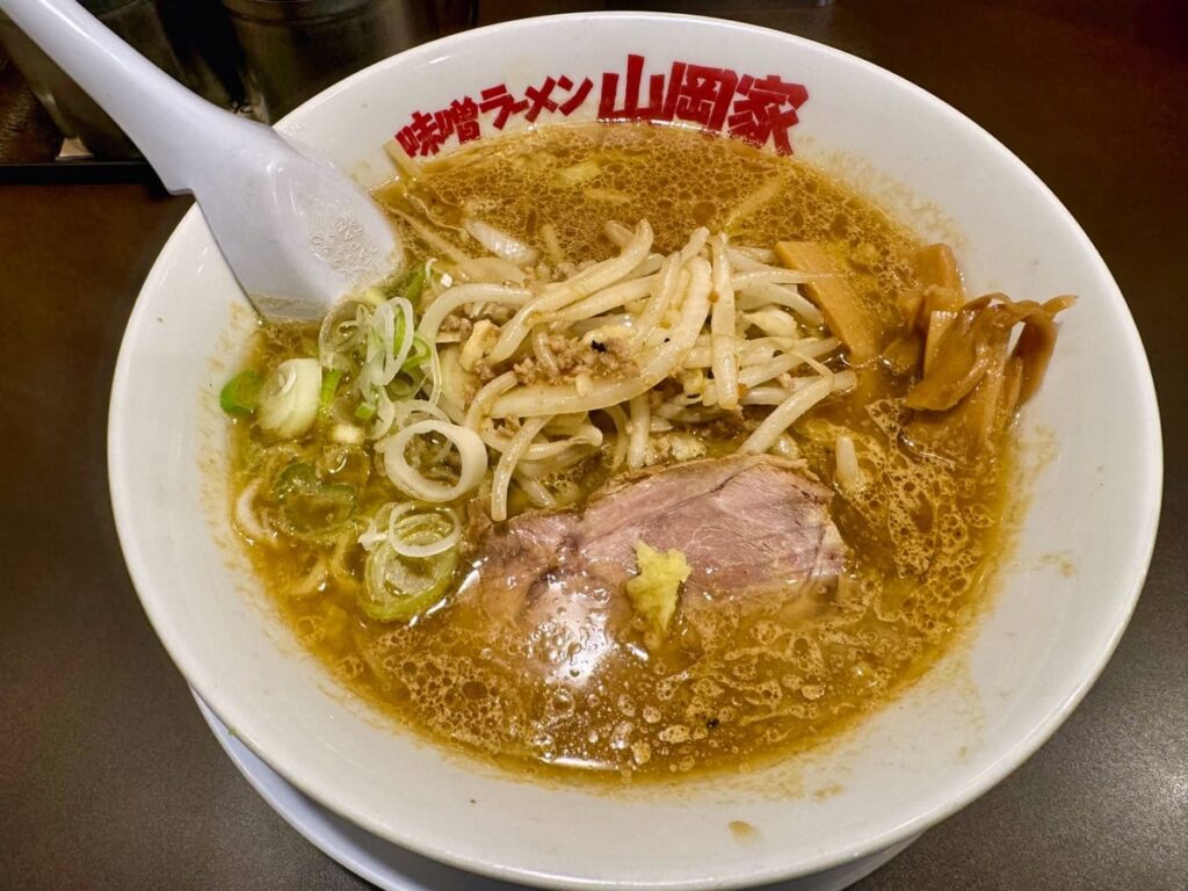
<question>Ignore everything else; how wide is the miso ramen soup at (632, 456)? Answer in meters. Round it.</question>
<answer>That'd be about 0.18 metres.</answer>
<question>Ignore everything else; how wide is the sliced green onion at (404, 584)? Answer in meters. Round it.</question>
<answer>That'd be about 0.02 metres.</answer>
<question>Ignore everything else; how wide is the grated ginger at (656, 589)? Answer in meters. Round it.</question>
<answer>That'd be about 0.01 metres.</answer>
